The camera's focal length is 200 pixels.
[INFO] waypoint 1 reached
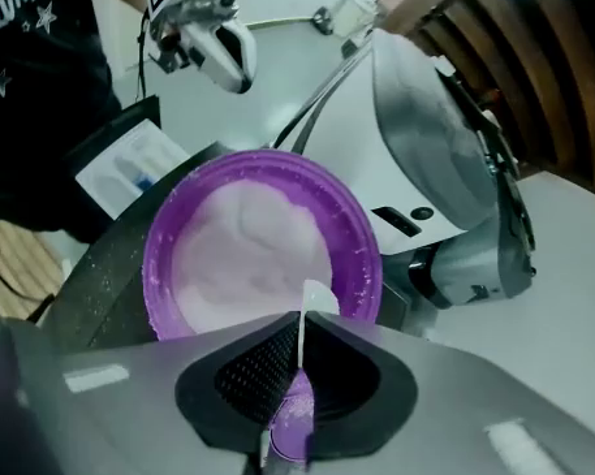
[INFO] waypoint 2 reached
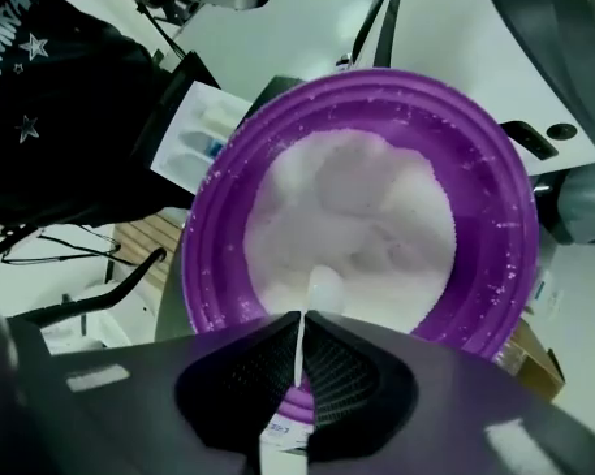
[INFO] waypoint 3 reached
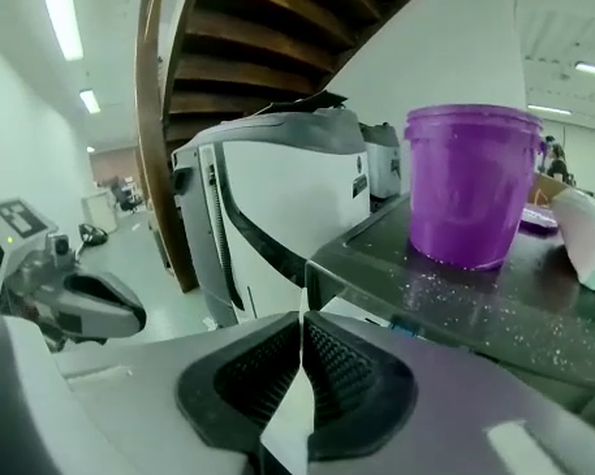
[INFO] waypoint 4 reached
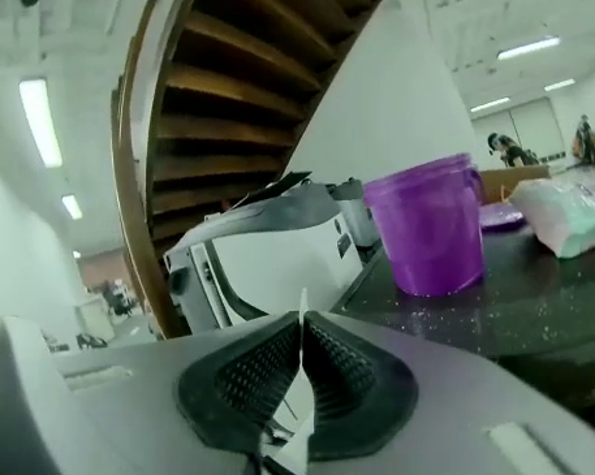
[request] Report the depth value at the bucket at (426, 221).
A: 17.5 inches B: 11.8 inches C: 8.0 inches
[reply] C: 8.0 inches
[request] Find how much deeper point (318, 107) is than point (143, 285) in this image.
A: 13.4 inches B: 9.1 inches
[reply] A: 13.4 inches
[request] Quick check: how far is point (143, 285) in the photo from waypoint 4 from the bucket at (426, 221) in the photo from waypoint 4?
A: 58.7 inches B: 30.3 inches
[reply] A: 58.7 inches
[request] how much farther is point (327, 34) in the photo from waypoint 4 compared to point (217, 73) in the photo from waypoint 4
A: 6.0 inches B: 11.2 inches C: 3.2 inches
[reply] A: 6.0 inches
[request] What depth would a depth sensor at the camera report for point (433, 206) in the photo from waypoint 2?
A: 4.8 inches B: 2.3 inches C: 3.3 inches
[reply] A: 4.8 inches
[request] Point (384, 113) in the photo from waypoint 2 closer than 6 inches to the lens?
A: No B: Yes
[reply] B: Yes
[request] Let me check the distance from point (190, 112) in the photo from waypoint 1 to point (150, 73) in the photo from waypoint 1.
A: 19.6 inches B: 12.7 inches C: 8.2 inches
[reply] A: 19.6 inches
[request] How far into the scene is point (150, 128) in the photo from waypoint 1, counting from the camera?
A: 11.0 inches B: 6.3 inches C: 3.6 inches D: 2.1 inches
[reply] A: 11.0 inches
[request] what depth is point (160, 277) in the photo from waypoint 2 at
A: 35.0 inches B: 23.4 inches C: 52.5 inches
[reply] C: 52.5 inches
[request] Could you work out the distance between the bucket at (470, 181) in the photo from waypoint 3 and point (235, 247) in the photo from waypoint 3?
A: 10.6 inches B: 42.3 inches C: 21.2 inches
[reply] C: 21.2 inches
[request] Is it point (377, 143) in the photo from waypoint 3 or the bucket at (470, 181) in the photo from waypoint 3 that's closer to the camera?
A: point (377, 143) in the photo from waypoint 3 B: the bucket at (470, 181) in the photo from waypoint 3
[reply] B: the bucket at (470, 181) in the photo from waypoint 3
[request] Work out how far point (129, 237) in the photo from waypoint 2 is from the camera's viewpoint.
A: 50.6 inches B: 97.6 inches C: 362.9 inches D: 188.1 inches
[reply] A: 50.6 inches
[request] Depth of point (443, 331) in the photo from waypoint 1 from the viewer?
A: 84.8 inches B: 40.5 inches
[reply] B: 40.5 inches
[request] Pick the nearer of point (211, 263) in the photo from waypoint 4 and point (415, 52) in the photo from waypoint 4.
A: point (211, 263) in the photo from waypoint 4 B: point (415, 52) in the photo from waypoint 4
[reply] A: point (211, 263) in the photo from waypoint 4
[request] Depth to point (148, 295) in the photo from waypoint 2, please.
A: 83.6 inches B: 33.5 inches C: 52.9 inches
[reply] C: 52.9 inches
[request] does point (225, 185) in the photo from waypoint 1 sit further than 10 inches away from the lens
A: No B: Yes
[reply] A: No
